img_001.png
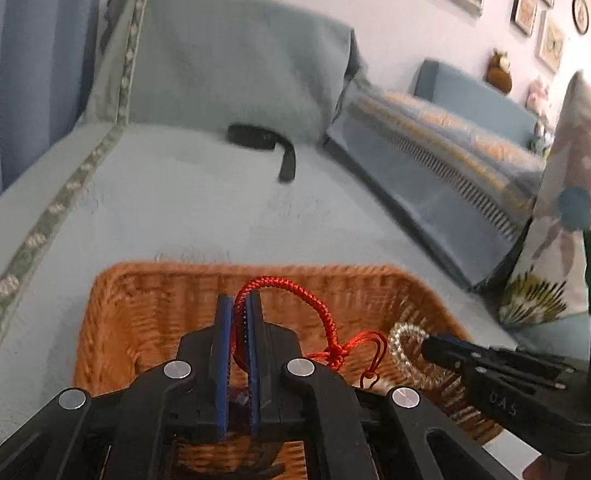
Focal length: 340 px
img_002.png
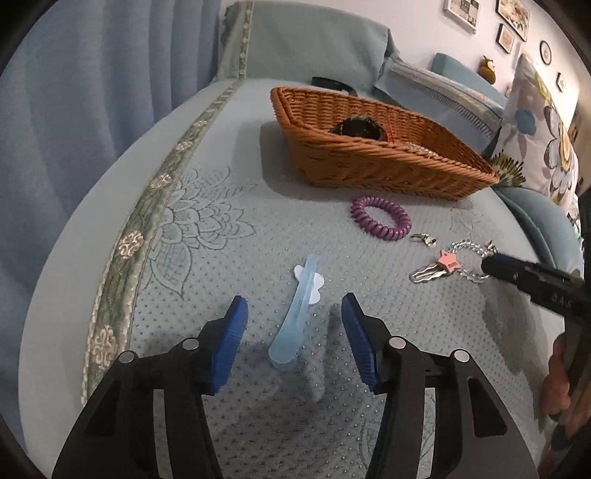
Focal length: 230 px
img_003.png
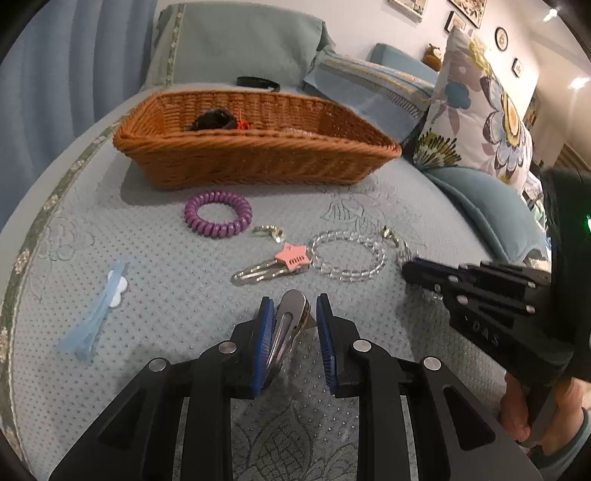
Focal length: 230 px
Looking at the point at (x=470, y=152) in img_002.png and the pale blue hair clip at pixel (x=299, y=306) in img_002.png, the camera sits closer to the pale blue hair clip at pixel (x=299, y=306) in img_002.png.
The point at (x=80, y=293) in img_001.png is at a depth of 10.6 inches.
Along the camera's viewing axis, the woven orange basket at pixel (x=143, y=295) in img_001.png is 9.2 inches out.
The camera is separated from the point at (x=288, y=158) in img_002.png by 9.7 inches.
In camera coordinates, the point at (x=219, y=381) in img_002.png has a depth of 2.5 inches.
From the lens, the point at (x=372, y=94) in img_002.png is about 34.9 inches away.
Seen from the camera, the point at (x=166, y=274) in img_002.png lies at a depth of 5.3 inches.
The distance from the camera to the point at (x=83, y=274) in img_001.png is 11.4 inches.
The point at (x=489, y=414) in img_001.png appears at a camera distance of 5.1 inches.
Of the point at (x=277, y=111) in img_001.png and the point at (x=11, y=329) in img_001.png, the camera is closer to the point at (x=11, y=329) in img_001.png.
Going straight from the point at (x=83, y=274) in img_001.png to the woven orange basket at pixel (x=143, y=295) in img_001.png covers 4.5 inches.
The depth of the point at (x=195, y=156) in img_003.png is 6.3 inches.
